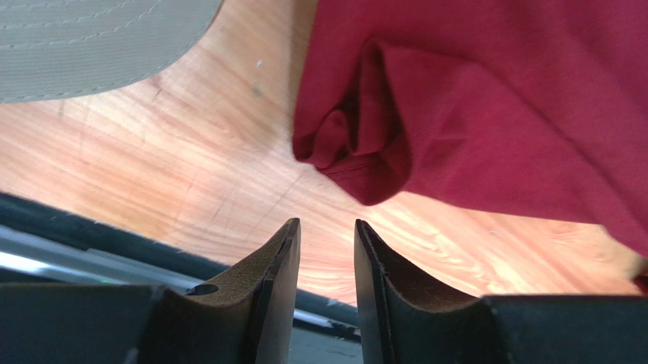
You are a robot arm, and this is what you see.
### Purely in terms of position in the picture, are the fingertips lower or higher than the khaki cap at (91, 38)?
In the picture, the fingertips appear lower than the khaki cap at (91, 38).

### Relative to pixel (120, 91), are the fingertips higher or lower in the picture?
In the picture, the fingertips appear lower than pixel (120, 91).

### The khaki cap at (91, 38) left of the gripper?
Yes.

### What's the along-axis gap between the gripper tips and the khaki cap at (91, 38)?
It's 1.0in.

